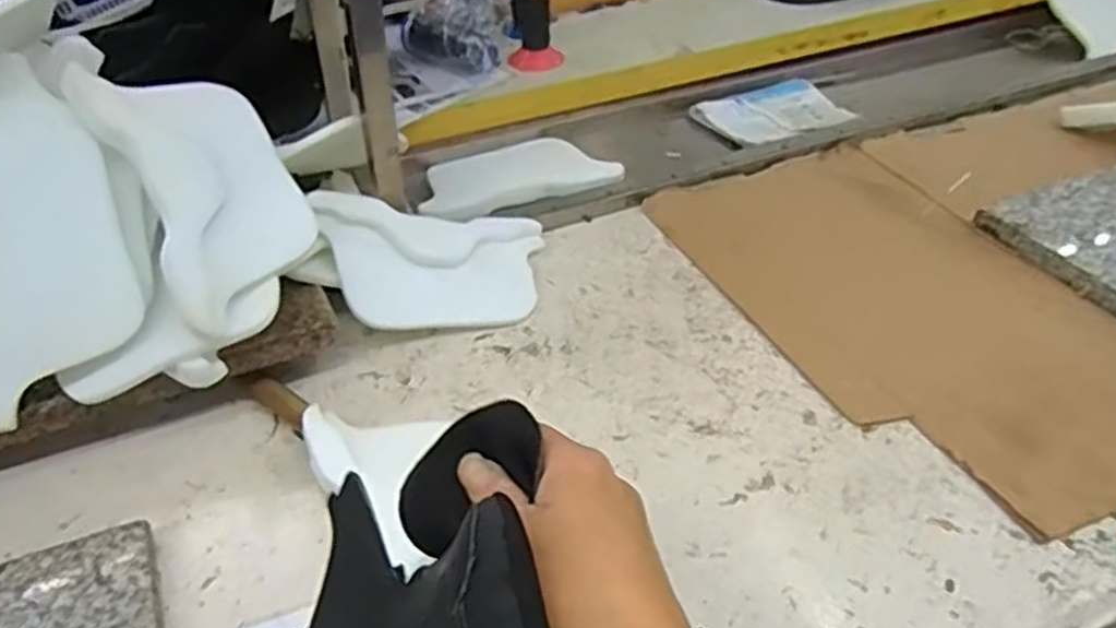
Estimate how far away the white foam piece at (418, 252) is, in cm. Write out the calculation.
Opposite edges: (295, 271), (536, 306)
Actual size ~ 22.0 cm
Apparent size = sqrt((536 - 295)**2 + (306 - 271)**2) = 244 px
Focal length ~ 820 px
Distance = focal length * actual size / apparent size = 820 * 22.0 / 244 = 73.9 cm
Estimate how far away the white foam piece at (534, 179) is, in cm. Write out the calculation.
Opposite edges: (418, 211), (618, 162)
Actual size ~ 22.9 cm
Apparent size = sqrt((618 - 418)**2 + (211 - 162)**2) = 206 px
Distance = focal length * actual size / apparent size = 820 * 22.9 / 206 = 91.2 cm
